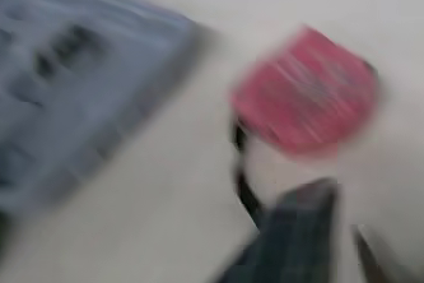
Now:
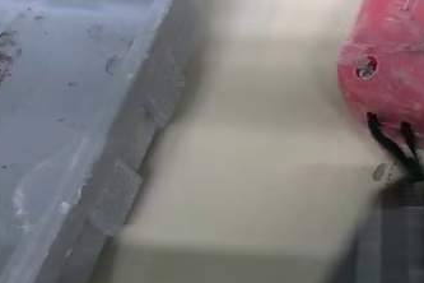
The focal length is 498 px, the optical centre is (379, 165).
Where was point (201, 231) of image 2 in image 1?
[157, 145]
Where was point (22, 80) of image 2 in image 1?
[108, 64]
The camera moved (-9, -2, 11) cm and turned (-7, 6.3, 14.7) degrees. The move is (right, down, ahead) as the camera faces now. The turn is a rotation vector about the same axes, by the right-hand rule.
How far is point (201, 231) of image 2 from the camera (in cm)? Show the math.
Match in image 1: (157, 145)
Lens distortion: small
Corrected for the turn = (157, 145) rotated by (7, -6.3, -14.7) degrees = (81, 149)
Shift in x = 81 - 201 = -120 px
Pixels from centre = 81 - 379 = -298 px
Depth = (focal length · move right - pixels from centre · move ahead) / shift = (498 · (-9) - (-298) · 11) / (-120) = (-4482 - (-3278)) / (-120) = -1204 / (-120) = 10.0 cm
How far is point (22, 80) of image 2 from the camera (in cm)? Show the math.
Match in image 1: (108, 64)
Lens distortion: too large to triangulate
Depth by eye ≈ 12.0 cm
